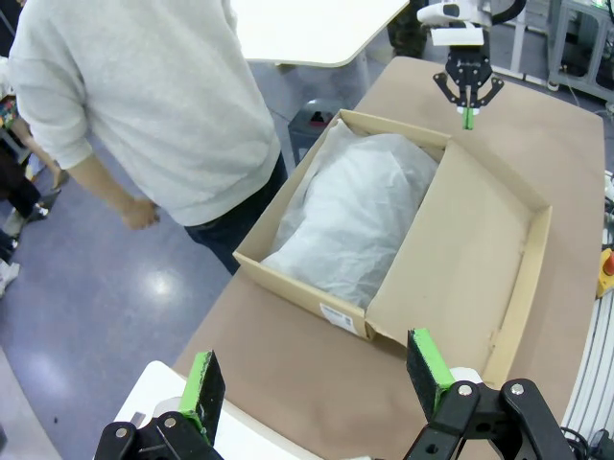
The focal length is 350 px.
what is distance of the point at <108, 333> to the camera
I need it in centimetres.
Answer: 171.3 centimetres
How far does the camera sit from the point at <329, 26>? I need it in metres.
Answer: 1.027 metres
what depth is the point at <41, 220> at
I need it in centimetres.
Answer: 246.8 centimetres
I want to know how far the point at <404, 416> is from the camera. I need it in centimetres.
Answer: 43.1 centimetres
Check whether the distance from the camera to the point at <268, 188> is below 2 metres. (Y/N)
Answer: Y
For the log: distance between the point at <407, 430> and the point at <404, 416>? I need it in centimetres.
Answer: 2.2 centimetres
